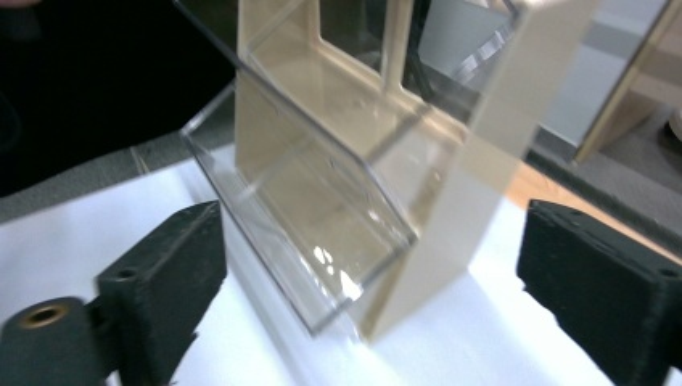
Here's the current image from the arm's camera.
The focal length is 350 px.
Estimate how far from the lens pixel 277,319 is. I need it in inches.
12.2 inches
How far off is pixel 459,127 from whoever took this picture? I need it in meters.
0.166 meters
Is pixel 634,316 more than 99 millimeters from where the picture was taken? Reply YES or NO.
NO
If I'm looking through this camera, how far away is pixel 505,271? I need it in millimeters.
341 millimeters
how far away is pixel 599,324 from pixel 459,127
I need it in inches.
4.4 inches
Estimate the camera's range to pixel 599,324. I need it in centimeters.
7.0 centimeters
